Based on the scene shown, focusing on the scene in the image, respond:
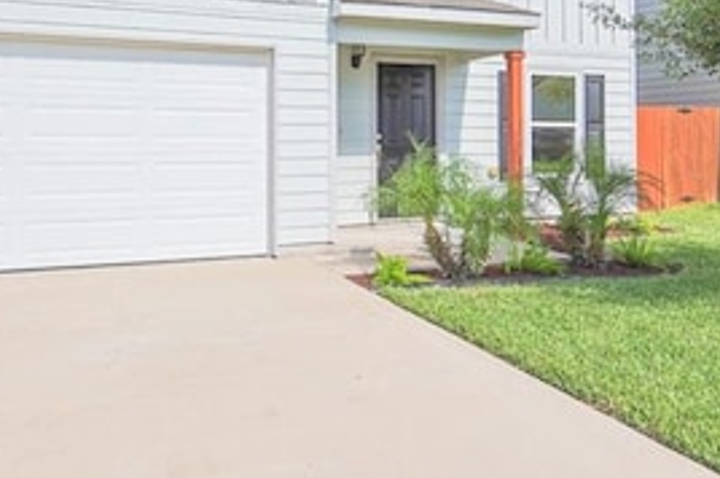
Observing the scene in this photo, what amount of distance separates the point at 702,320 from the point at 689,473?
2.65m

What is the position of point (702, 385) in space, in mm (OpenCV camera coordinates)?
(1824, 755, 4557)

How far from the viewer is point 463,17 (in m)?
9.70

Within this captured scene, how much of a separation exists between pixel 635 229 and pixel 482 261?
1817 mm

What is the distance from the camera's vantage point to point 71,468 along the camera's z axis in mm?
3521

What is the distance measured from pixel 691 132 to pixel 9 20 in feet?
37.9

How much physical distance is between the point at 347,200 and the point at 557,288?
14.6 feet

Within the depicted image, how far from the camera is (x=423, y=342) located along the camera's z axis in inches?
219

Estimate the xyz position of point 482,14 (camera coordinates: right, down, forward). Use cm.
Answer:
(149, -277, 979)

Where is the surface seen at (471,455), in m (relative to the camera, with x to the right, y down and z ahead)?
(0.48, 0.92, 3.74)

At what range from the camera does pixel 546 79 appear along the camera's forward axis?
39.0 feet

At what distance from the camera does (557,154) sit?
12090 mm

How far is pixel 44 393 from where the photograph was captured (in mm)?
4439

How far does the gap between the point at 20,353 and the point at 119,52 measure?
3835 millimetres

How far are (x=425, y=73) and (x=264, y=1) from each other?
339 cm

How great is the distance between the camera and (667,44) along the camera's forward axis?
651 centimetres

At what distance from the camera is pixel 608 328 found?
18.7ft

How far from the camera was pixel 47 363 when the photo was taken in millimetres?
4970
